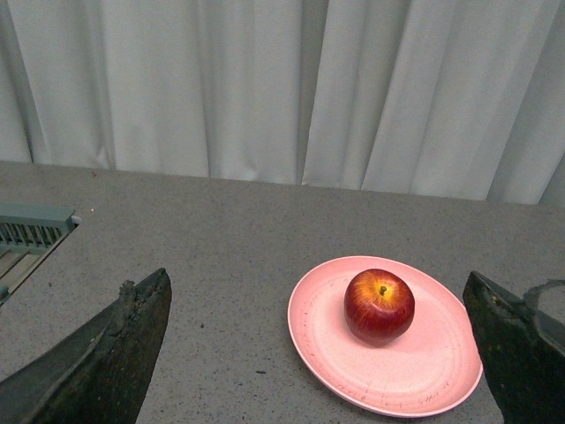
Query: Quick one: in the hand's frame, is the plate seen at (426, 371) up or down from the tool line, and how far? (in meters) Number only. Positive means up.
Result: -0.275
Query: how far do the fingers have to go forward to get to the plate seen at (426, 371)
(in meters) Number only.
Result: 0.171
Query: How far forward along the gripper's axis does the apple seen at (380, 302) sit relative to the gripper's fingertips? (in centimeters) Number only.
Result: 20.5
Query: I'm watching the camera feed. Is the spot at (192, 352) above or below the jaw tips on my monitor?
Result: below
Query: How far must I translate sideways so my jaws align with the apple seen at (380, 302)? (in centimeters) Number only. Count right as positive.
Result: 9.6
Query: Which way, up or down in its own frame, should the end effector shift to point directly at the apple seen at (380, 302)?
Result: down
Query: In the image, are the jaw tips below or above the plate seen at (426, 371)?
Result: above
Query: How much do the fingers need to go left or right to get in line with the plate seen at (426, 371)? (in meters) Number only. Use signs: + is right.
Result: 0.151
